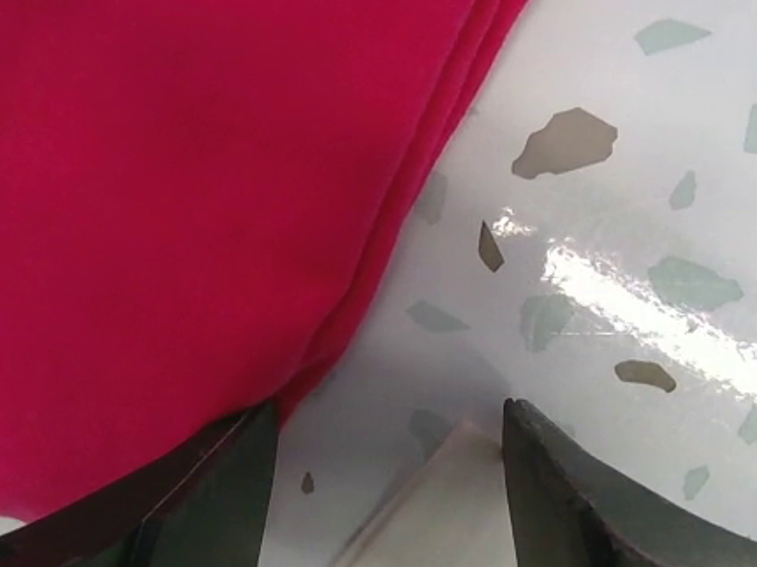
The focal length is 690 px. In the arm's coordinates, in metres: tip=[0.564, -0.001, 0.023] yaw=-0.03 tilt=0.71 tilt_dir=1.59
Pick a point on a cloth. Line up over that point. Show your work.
Cloth: at (157, 101)
Spot straight below the gripper: (389, 403)
Error right in the image ≈ -0.045 m
Error up in the image ≈ 0.065 m
Image right, in the arm's axes = (cos(yaw), sin(yaw)) = (cos(-0.03), sin(-0.03)) = (1.000, -0.030)
Image up, in the arm's axes = (-sin(yaw), cos(yaw)) = (0.030, 1.000)
Move = error right · image right + error up · image up = -0.045 · (1.000, -0.030) + 0.065 · (0.030, 1.000) = (-0.043, 0.066) m
Goal = tip + move = (0.564, -0.001) + (-0.043, 0.066) = (0.521, 0.065) m
Length of the move = √((-0.043)² + 0.066²) = 0.079 m
Lined up before moving (within 0.02 m)? 0.079 ≥ 0.02, so no
